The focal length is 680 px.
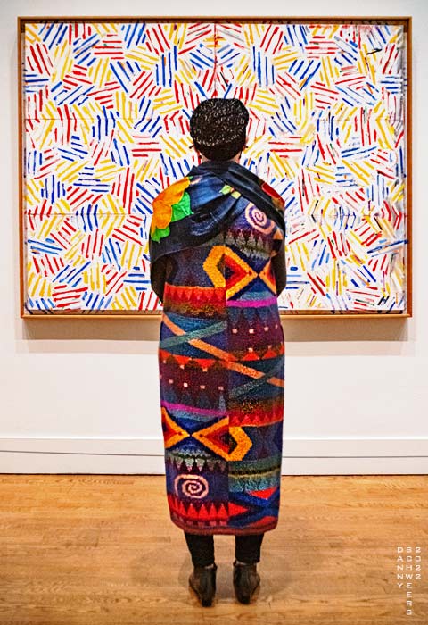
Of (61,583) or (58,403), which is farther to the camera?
(58,403)

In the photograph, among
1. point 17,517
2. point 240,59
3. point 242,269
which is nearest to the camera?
point 242,269

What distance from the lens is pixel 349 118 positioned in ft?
10.2

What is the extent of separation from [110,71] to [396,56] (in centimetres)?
131

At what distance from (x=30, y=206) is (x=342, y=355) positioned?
1613mm

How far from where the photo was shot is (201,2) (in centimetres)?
312

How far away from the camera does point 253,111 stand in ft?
10.1

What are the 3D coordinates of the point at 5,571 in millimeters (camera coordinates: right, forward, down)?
(-642, 2090, 799)

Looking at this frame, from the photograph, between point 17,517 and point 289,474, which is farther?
point 289,474

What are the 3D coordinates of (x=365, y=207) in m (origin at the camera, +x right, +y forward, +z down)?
(0.70, 3.12, -0.48)

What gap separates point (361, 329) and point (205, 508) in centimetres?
159

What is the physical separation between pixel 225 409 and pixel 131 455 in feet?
4.84

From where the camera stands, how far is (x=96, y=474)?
3.18 metres

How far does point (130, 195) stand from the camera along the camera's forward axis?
3.11m

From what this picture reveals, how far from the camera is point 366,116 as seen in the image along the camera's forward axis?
3107 millimetres

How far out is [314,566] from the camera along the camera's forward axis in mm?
2152

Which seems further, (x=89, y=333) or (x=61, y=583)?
(x=89, y=333)

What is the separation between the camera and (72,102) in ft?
10.2

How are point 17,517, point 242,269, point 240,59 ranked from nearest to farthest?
point 242,269
point 17,517
point 240,59

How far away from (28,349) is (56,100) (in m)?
1.16

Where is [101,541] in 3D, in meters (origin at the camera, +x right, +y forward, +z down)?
(-0.39, 2.36, 0.80)

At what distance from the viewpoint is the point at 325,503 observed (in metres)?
2.78

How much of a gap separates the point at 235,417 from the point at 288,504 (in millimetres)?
1104
